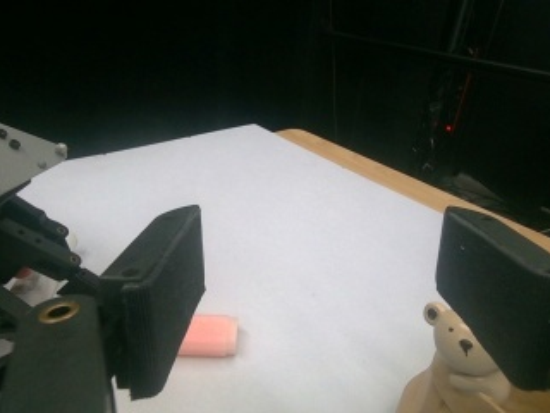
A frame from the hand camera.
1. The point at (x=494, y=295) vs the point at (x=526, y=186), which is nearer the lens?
the point at (x=494, y=295)
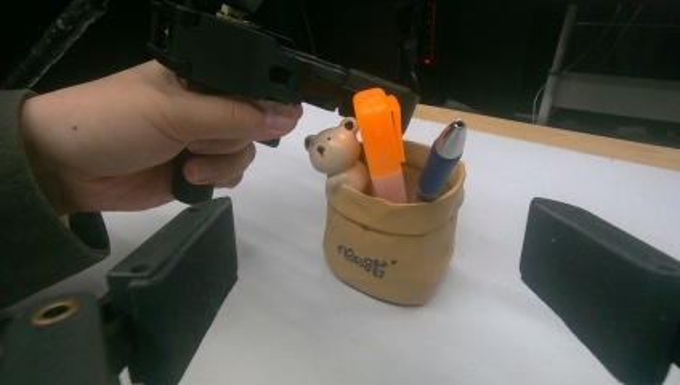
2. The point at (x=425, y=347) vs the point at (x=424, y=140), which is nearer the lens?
the point at (x=425, y=347)
